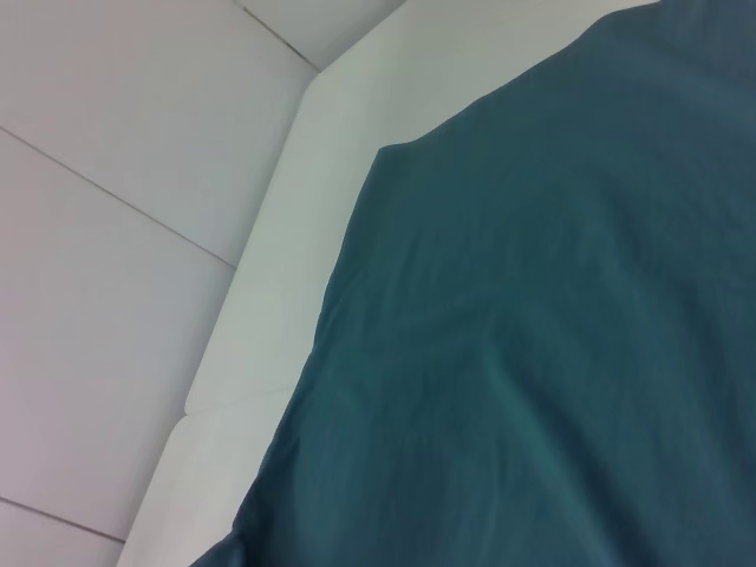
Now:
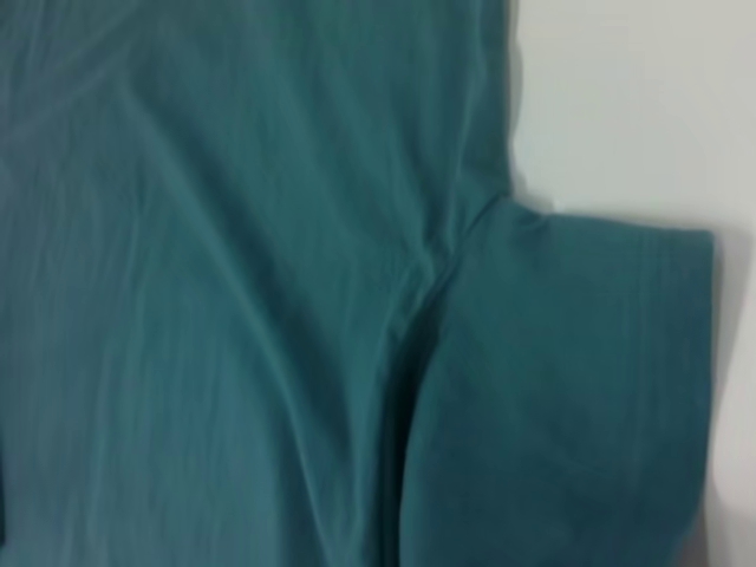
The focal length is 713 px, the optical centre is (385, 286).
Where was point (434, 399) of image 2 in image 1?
out of view
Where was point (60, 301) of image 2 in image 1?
[411, 550]
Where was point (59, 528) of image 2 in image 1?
out of view
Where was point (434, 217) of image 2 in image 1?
out of view
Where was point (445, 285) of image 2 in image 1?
out of view
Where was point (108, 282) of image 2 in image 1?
[466, 547]
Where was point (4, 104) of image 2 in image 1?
[360, 333]
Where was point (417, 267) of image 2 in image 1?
out of view
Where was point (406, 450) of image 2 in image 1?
out of view
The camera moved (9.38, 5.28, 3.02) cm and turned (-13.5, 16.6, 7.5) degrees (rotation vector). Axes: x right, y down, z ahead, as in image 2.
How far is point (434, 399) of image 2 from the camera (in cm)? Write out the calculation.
Match in image 1: out of view, so can't triangulate
Estimated depth ≈ 25.8 cm
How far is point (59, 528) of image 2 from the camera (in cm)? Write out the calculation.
Match in image 1: out of view, so can't triangulate
Estimated depth ≈ 38.3 cm
